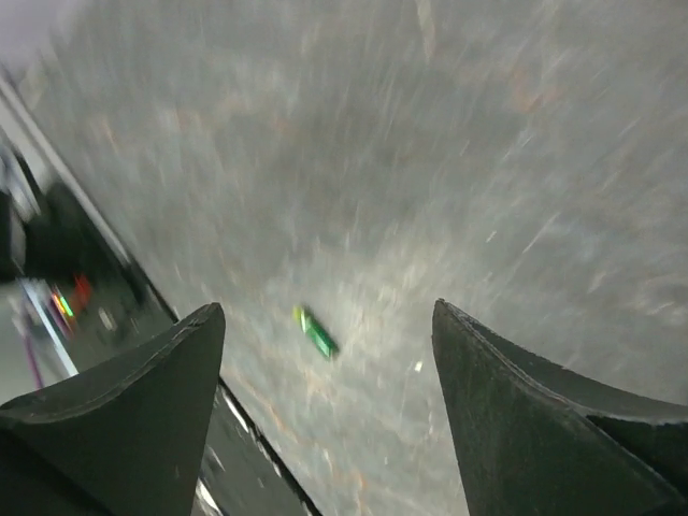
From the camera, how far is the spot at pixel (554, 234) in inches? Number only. 11.2
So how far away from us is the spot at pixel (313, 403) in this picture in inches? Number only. 13.2
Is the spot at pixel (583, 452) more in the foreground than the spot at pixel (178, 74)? Yep.
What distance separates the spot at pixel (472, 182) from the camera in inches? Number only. 12.2
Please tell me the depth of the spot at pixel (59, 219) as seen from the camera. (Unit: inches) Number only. 18.3
